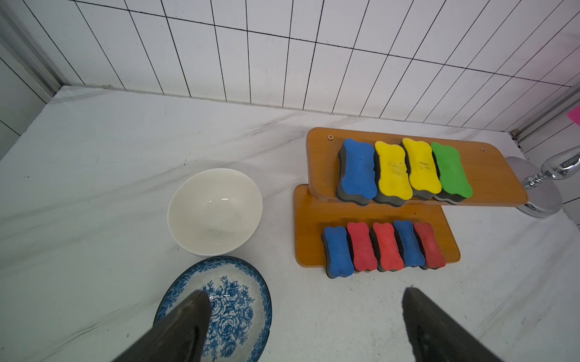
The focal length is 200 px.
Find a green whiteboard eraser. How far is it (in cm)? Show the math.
Position in the image: (450, 170)
Edge pixels: (450, 145), (454, 203)
Apparent size = √((454 − 450)² + (203 − 145)²) = 58 px
Real size ≈ 6.9 cm
Distance from the camera = focal length × real size ÷ apparent size = 200 × 6.9 ÷ 58 = 23.8 cm
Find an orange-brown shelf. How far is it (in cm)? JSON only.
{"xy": [327, 150], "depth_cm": 24.4}
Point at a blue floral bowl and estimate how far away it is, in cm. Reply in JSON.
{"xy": [263, 291], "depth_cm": 23.6}
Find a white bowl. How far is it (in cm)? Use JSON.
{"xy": [188, 195], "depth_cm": 28.5}
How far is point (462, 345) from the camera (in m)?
0.061
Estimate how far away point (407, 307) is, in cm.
8.9
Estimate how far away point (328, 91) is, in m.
0.472
